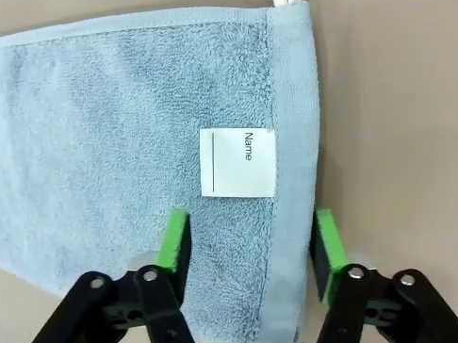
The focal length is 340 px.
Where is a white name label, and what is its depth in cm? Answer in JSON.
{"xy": [237, 155], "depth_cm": 15.3}
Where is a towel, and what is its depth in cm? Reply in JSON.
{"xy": [71, 122], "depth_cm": 17.7}
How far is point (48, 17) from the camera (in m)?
0.17
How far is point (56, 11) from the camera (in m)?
0.17
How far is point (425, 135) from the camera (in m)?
0.14
